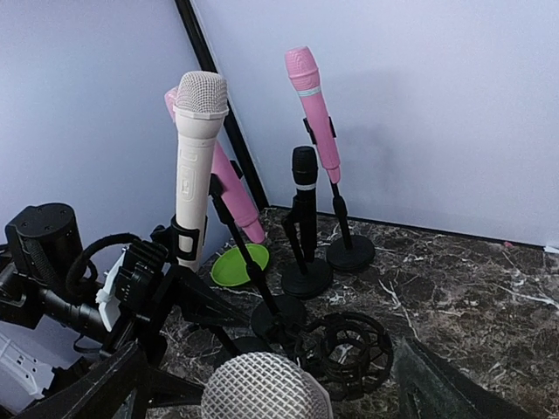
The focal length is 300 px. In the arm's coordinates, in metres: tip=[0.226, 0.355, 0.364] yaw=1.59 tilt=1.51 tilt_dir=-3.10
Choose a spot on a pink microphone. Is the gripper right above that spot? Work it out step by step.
Pink microphone: pixel (300, 60)
Going straight down, the gripper lands at: (275, 367)
Offset right in the picture ≈ 0.061 m
Offset up in the picture ≈ 0.371 m
Picture right, in the arm's axes = (cos(yaw), sin(yaw)) = (cos(1.59), sin(1.59)) = (-0.019, 1.000)
Picture up, in the arm's axes = (-sin(yaw), cos(yaw)) = (-1.000, -0.019)
Move = offset right × picture right + offset up × picture up = 0.061 × (-0.019, 1.000) + 0.371 × (-1.000, -0.019) = (-0.372, 0.054) m
New position = tip + move = (0.226, 0.355) + (-0.372, 0.054) = (-0.146, 0.409) m
Length of the move = √((-0.372)² + 0.054²) = 0.376 m
Lined up (within 0.02 m)? 0.376 ≥ 0.02, so no
